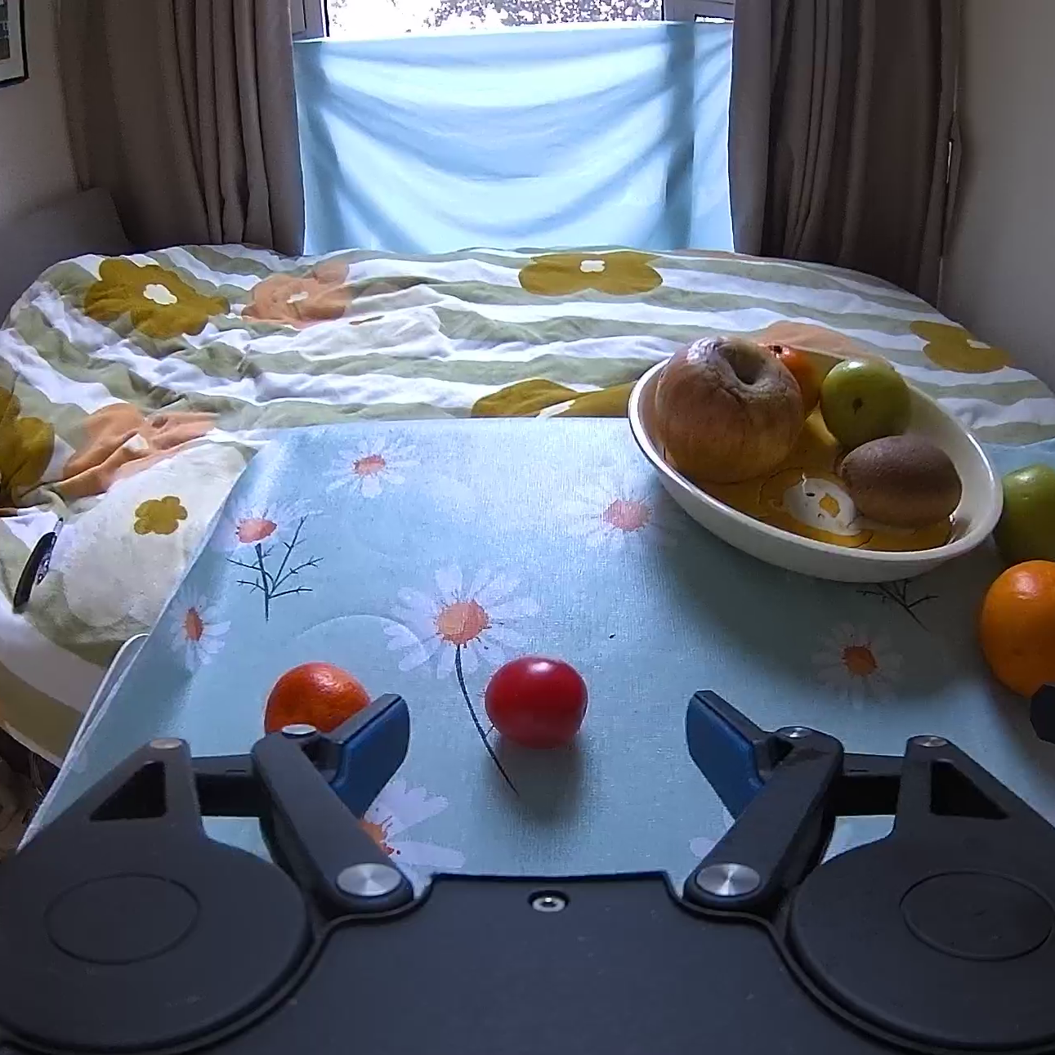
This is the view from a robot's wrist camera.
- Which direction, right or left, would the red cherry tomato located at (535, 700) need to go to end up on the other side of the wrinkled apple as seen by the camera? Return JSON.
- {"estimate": "right"}
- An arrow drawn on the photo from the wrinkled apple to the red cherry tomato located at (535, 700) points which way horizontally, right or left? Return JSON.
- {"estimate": "left"}
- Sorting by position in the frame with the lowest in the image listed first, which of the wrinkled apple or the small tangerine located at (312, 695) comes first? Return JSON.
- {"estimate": "the small tangerine"}
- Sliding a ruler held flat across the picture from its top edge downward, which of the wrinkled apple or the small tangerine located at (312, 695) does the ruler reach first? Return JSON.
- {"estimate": "the wrinkled apple"}
